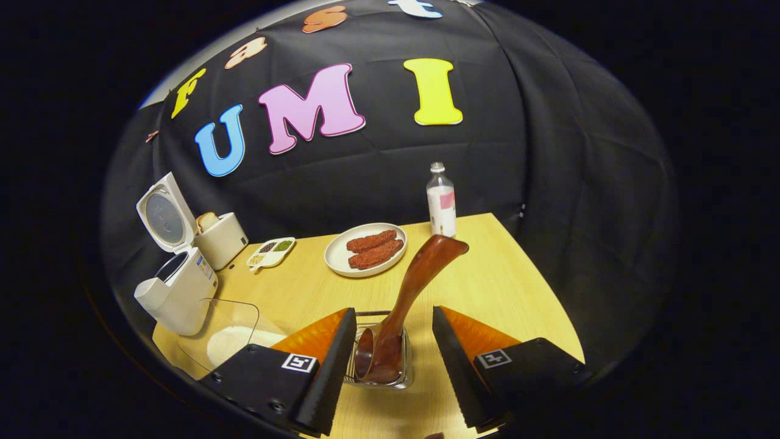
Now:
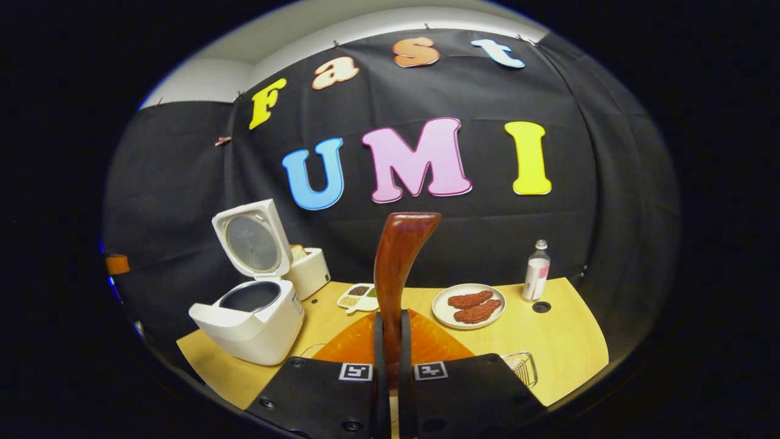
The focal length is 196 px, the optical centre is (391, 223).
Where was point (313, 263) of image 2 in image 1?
[225, 228]
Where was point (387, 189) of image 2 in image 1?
[282, 139]
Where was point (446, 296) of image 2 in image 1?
[344, 240]
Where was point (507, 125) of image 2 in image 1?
[406, 63]
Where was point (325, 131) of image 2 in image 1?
[228, 102]
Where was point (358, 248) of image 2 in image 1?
[266, 204]
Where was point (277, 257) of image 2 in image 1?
[182, 226]
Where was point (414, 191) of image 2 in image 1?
[307, 136]
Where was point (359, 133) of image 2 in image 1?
[256, 95]
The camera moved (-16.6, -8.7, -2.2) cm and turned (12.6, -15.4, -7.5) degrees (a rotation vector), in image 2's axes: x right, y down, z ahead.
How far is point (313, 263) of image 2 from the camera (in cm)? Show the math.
Match in image 1: (225, 228)
Lens distortion: too large to triangulate
Estimated depth ≈ 69.6 cm
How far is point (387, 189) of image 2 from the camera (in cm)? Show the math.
Match in image 1: (282, 139)
Lens distortion: too large to triangulate
Estimated depth ≈ 70.6 cm
